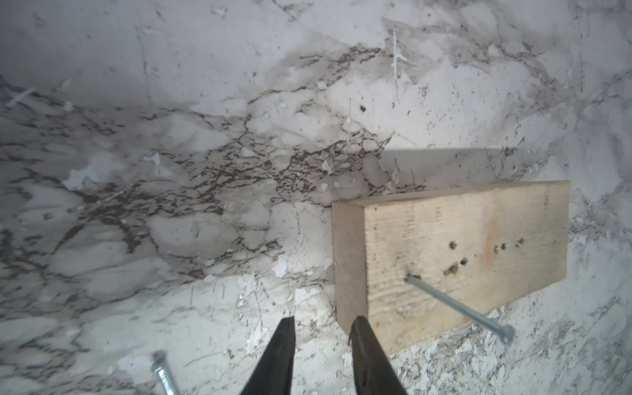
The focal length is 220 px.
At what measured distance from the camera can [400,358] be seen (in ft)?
0.581

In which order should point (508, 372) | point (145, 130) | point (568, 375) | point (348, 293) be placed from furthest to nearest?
point (568, 375), point (508, 372), point (348, 293), point (145, 130)

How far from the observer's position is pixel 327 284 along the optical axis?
148mm

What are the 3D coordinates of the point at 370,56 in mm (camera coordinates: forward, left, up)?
(147, -34, 90)

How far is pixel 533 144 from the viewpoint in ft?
0.737

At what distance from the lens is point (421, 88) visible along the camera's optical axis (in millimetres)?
165

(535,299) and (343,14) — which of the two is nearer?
(343,14)

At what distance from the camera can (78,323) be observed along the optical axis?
0.333 ft

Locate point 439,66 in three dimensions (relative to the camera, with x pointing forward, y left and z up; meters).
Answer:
(0.170, -0.092, 0.097)

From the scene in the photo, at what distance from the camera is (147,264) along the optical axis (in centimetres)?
11.0

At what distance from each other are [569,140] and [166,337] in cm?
40.8

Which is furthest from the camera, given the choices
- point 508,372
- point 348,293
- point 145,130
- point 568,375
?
point 568,375

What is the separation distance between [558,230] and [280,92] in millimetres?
234

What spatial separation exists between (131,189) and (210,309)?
2.75 inches

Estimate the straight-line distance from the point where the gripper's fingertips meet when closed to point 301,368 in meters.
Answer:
0.073

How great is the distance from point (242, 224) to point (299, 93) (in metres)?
0.079

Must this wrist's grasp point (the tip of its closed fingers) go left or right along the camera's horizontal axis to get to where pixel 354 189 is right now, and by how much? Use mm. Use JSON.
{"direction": "right", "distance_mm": 24}

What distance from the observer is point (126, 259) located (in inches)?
4.19

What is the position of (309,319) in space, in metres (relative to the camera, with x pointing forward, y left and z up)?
(0.145, 0.006, -0.072)

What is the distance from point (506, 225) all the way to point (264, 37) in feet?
0.620

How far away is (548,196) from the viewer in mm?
169

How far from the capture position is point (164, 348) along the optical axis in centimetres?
11.5

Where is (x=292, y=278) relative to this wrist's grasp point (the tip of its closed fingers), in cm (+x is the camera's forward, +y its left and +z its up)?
(4.3, 1.7, 0.5)

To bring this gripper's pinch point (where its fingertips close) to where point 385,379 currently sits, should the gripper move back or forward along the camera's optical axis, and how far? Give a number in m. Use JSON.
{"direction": "back", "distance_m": 0.032}

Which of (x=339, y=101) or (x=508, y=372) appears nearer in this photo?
(x=339, y=101)

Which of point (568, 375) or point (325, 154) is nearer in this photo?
point (325, 154)

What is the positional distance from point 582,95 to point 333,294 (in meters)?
0.352
